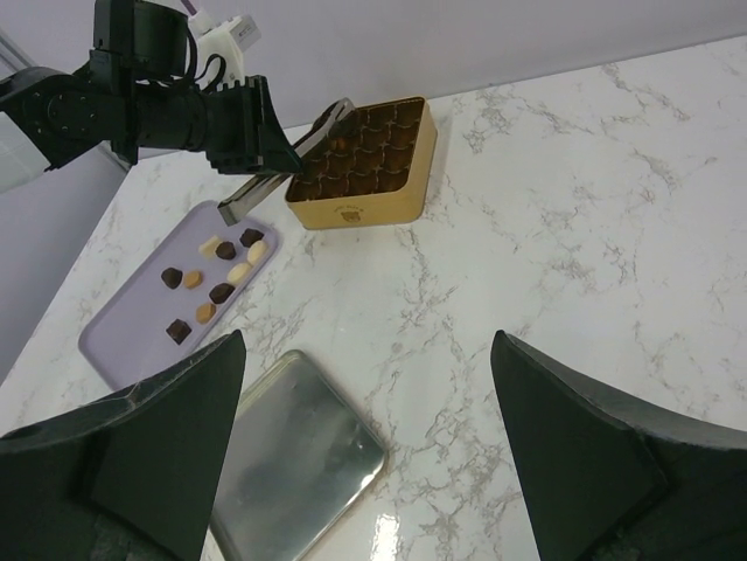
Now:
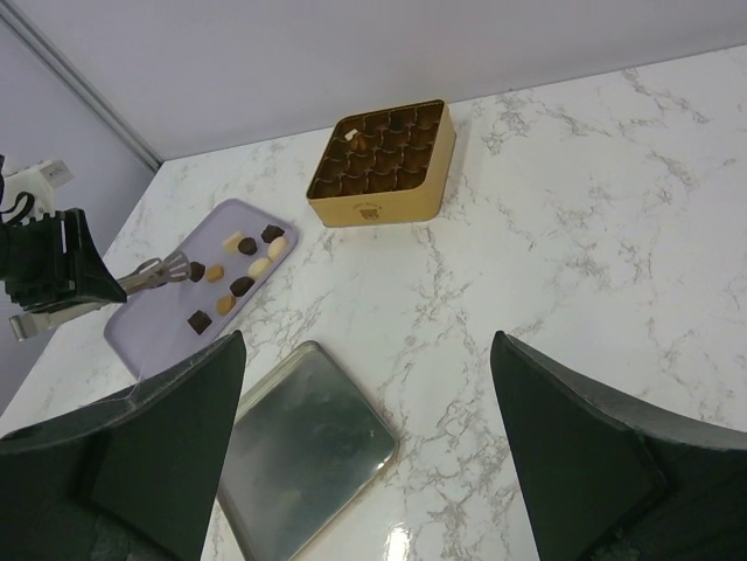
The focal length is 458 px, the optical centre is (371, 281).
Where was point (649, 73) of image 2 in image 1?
[629, 68]
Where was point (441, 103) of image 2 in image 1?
[422, 100]
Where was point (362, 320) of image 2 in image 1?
[346, 327]
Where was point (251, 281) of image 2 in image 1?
[231, 287]
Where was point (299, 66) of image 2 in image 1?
[273, 61]
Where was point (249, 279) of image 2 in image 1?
[228, 286]
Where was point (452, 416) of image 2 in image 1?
[441, 426]
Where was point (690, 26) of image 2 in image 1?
[669, 21]
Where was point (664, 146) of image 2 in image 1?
[646, 144]
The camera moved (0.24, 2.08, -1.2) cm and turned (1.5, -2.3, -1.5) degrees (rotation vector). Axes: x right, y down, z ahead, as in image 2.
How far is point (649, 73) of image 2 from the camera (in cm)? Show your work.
Same point in image 1: (629, 68)
Lens distortion: small
Corrected for the turn = (629, 68) rotated by (-1.5, 2.3, 1.5) degrees = (656, 85)
Parallax in y = 85 - 73 = 12 px
Pixels from centre = 85 - 281 = -196 px
Depth = (focal length * move down - pixels from centre * move ahead) / parallax = (458 * 2.08 - (-196) * (-1.2)) / 12 = (952.64 - 235.2) / 12 = 717.44 / 12 = 59.8 cm
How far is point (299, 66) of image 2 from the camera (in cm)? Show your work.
Same point in image 1: (273, 61)
Lens distortion: small
Corrected for the turn = (273, 61) rotated by (-1.5, 2.3, 1.5) degrees = (299, 75)
Parallax in y = 75 - 66 = 9 px, too small to triangulate
Depth by eye ≈ 75.6 cm
